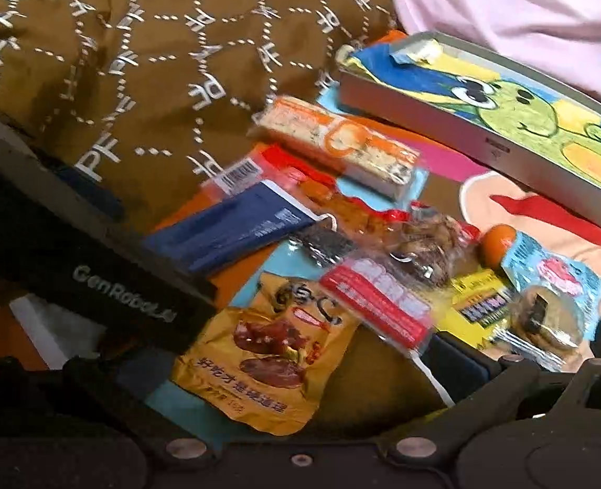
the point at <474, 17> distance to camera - 46.3 centimetres.
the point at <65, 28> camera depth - 26.7 centimetres.
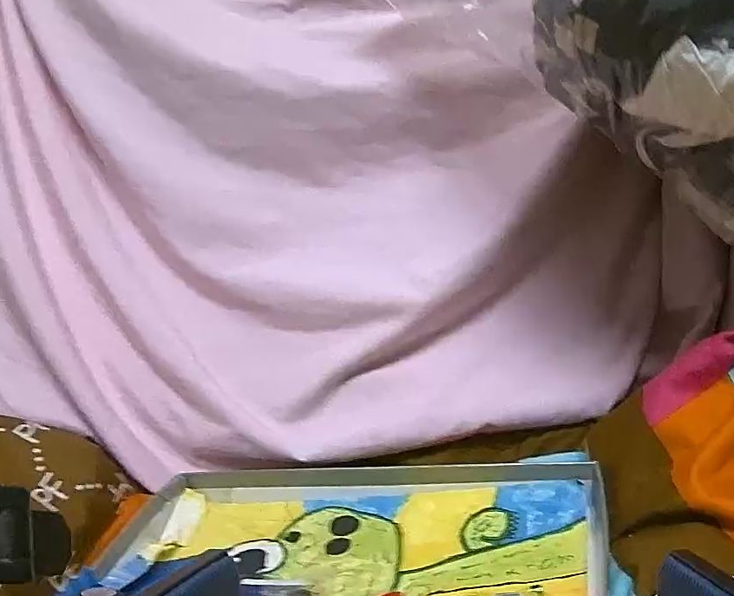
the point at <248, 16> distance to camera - 61.4 centimetres.
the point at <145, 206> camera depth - 59.7 centimetres.
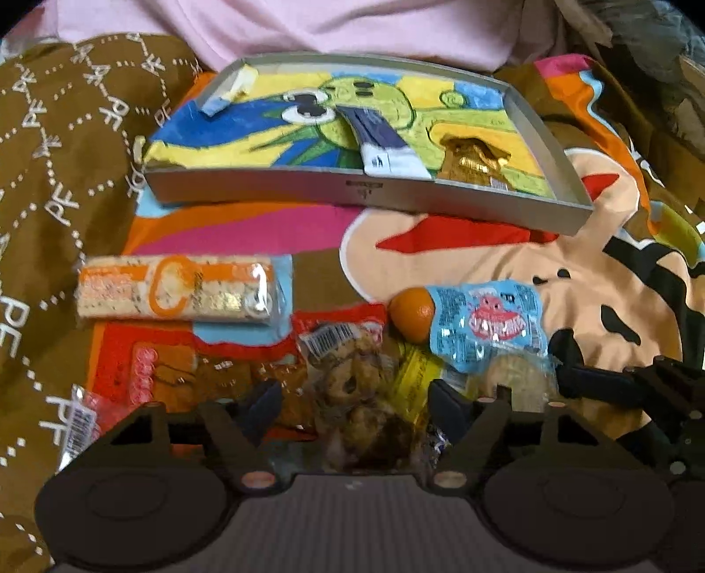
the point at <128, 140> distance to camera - 20.2 centimetres.
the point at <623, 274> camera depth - 20.2 centimetres.
